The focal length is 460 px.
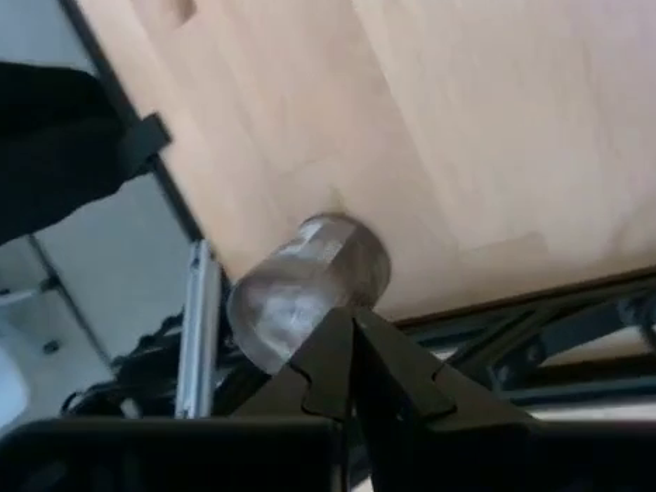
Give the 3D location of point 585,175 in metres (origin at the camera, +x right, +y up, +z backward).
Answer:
(0.141, 0.039, -0.255)

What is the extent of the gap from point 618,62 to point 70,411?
0.565m

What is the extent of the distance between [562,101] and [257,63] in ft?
0.618

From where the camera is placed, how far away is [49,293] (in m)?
1.517

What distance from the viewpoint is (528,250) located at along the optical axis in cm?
28.5

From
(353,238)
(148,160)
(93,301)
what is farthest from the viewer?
(93,301)

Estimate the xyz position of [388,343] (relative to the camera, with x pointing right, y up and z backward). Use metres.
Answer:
(0.011, -0.018, -0.083)

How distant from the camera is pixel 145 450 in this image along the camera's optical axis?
34 millimetres

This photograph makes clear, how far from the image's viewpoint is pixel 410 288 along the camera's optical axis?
33.0 centimetres

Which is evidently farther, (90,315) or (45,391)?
(45,391)

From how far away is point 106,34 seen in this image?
0.347 m

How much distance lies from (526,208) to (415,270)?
8.4cm

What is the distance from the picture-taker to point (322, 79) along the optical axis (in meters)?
0.292

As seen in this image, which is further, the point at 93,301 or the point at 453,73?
the point at 93,301

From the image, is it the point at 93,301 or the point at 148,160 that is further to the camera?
the point at 93,301

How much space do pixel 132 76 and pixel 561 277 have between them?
343 millimetres

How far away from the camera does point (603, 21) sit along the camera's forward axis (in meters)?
0.224

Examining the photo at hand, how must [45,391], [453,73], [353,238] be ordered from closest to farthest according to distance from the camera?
[453,73] < [353,238] < [45,391]

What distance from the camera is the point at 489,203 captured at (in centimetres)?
28.2

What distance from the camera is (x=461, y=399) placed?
0.207 feet

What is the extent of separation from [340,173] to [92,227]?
1257 mm

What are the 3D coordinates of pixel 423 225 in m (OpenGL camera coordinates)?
(0.063, 0.014, -0.306)

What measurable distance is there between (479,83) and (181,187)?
0.808 ft
